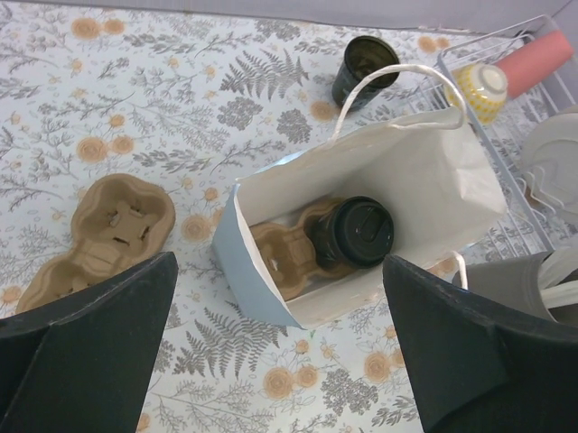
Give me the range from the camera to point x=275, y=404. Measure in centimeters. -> 46.5
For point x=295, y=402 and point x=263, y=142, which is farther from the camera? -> point x=263, y=142
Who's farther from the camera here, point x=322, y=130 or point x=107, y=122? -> point x=322, y=130
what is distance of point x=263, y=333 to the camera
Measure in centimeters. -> 48.4
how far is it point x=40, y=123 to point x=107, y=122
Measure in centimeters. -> 8.6
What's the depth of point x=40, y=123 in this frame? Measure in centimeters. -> 48.6
